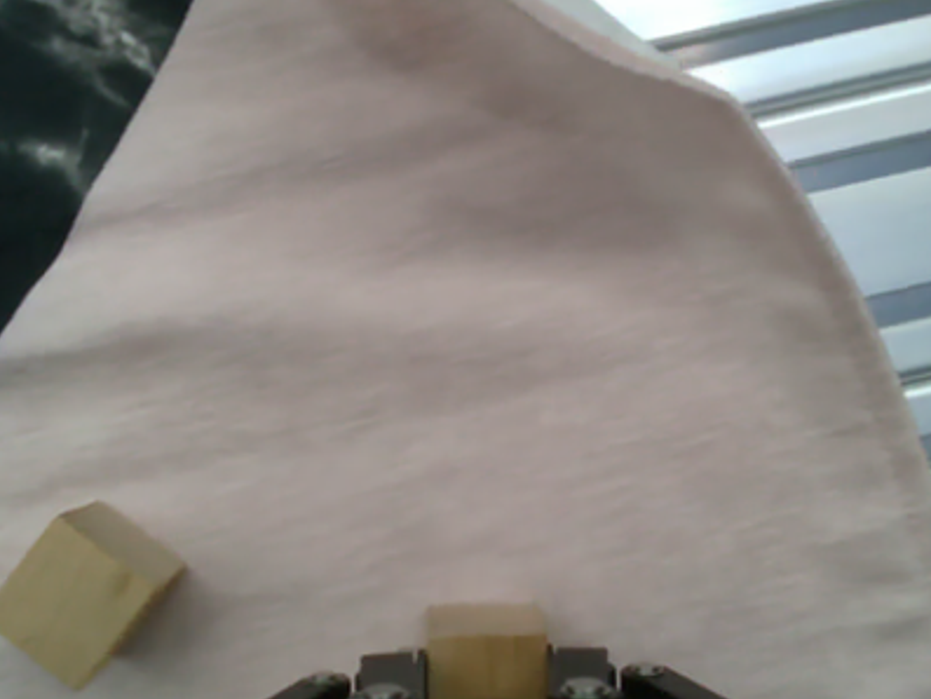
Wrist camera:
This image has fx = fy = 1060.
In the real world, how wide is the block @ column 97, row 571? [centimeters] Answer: Somewhere near 4.0 centimeters.
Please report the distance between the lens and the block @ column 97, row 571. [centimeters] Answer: 24.9 centimeters.
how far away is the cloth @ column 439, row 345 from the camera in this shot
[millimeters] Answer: 279 millimeters or so.
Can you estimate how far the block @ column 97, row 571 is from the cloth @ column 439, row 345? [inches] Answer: Roughly 3.9 inches.
